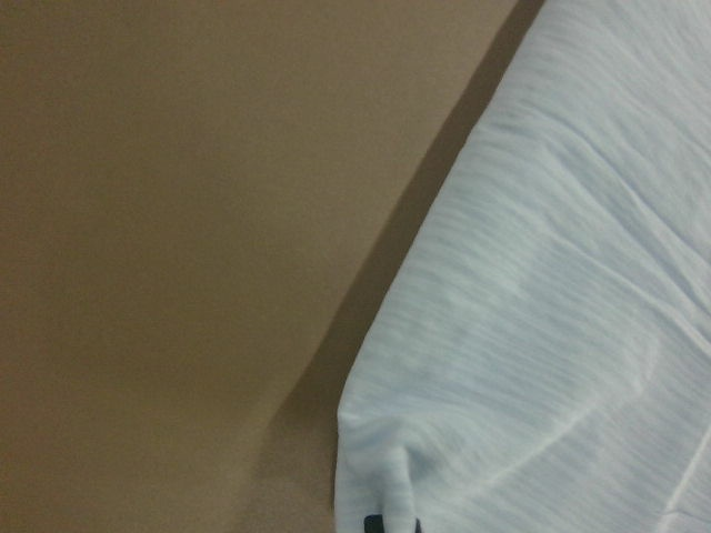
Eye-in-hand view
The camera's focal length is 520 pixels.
pixel <220, 22> z-depth = 0.148m
pixel <659, 171> range from camera = 0.190m
relative depth pixel <523, 174> wrt pixel <59, 241> = 0.034m
closest to lens, pixel <483, 101> or pixel <4, 182> = pixel <4, 182>
viewer distance to pixel <139, 143> = 0.143m
3D distance between pixel <4, 182> and pixel <659, 171> = 0.211m
